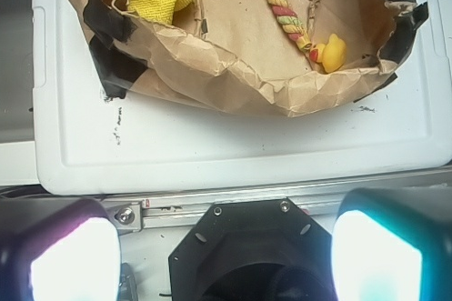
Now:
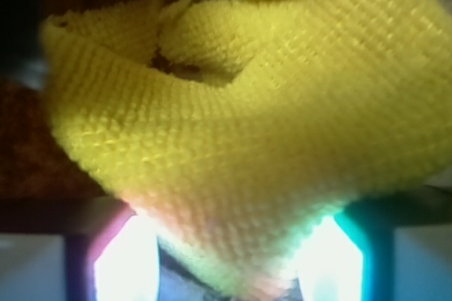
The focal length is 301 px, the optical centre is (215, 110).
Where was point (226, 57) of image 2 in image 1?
out of view
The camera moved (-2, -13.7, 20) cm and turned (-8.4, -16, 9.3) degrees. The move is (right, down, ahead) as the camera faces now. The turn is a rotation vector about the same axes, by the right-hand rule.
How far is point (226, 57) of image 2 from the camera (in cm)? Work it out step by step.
In image 1: out of view, so can't triangulate
Depth ≈ 7.6 cm
